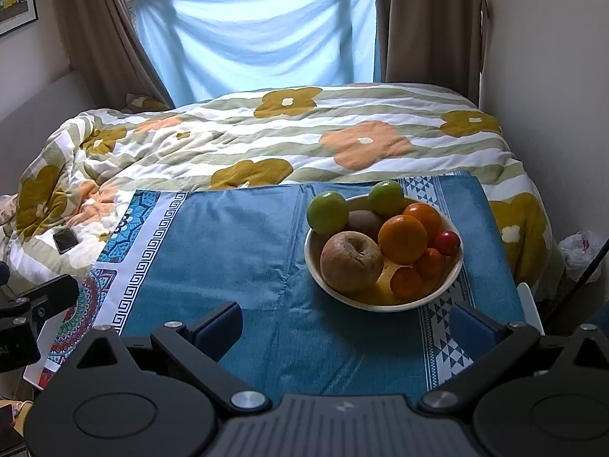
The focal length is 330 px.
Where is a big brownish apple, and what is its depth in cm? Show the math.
Position in the image: (351, 261)
Opposite edges: (323, 246), (378, 279)
Size in the image = sqrt((378 - 323)**2 + (279 - 246)**2) = 64 px
True size ~ 7.0 cm
Distance = focal length * true size / size in the image = 330 * 7.0 / 64 = 36.1 cm
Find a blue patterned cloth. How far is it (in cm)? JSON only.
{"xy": [234, 256], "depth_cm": 45.9}
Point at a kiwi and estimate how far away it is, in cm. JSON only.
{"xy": [364, 222], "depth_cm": 43.9}
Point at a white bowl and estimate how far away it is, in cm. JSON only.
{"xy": [454, 275], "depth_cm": 36.7}
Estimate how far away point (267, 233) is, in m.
0.49
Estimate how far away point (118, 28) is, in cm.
119.7
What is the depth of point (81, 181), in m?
0.93
